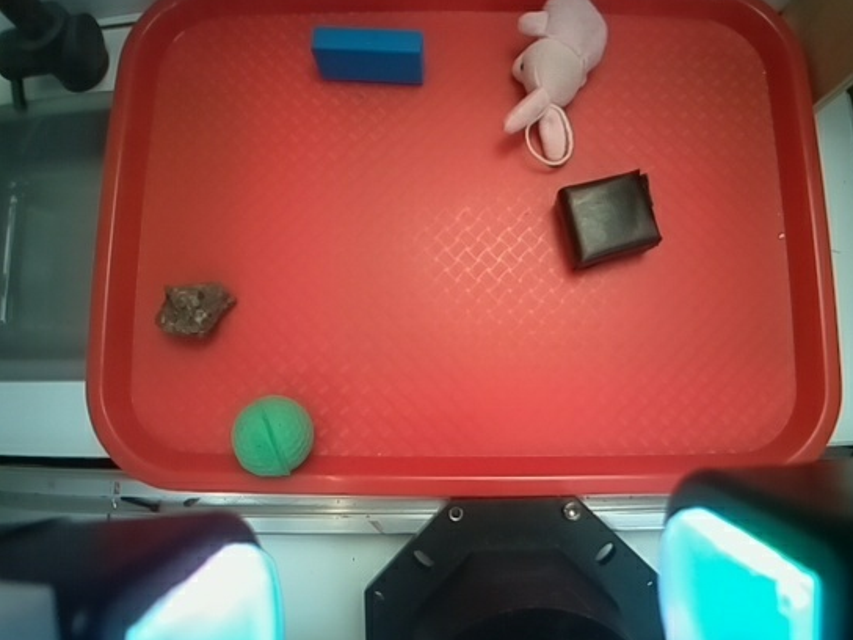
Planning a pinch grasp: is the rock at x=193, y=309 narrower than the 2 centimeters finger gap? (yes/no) No.
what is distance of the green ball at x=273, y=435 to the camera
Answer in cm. Roughly 25 centimeters from the viewpoint.
